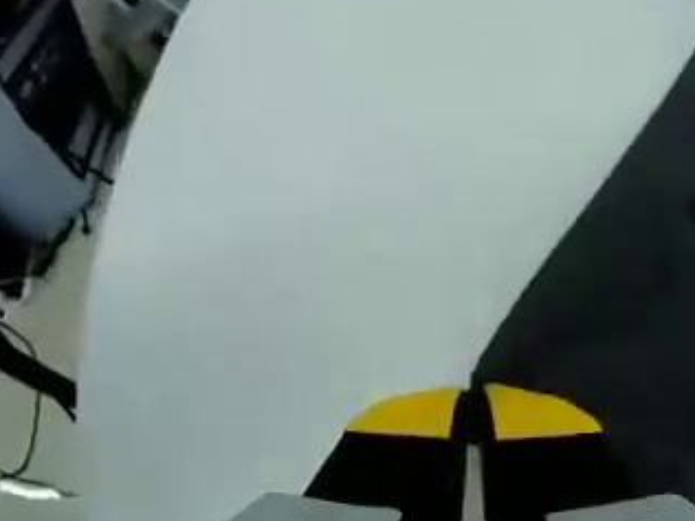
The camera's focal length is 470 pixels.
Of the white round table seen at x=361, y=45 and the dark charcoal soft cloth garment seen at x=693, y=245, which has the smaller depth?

the dark charcoal soft cloth garment

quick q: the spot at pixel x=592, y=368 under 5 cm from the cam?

no

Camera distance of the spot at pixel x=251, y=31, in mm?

roughly 366 mm

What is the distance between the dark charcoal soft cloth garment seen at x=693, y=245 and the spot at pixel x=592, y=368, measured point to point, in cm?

roughly 5.5 cm

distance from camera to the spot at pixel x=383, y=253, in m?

roughly 0.198 m

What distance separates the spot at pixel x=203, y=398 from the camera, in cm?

roughly 19.8 cm

